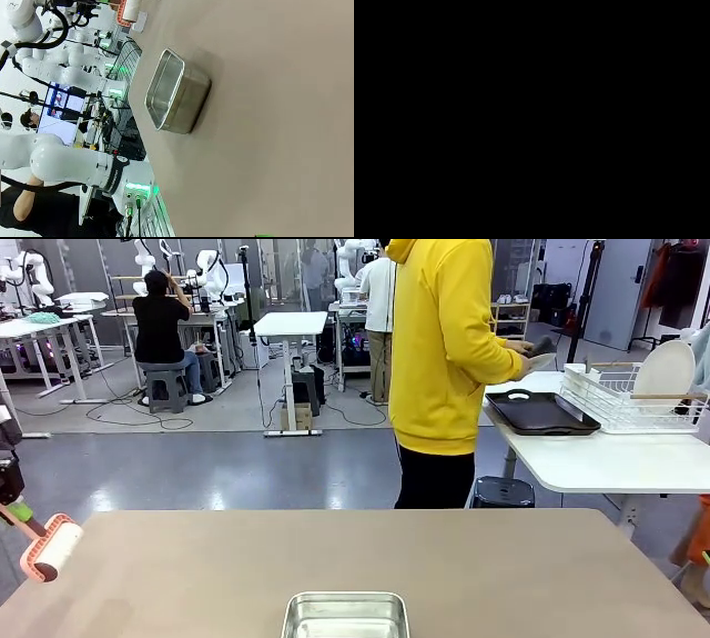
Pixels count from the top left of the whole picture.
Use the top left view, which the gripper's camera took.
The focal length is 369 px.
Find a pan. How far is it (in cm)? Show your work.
Pixel: (176, 91)
Edge pixels: (163, 131), (189, 62)
Apparent span = √((189 - 163)² + (131 - 62)²) = 74 px
Physical span ≈ 12.2 cm
Depth = focal length · physical span / apparent span = 369 · 12.2 / 74 = 60.8 cm
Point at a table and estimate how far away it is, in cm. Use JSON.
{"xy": [338, 101], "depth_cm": 31.3}
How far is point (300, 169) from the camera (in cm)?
34.2
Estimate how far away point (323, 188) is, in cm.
30.5
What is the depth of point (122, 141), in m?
2.297
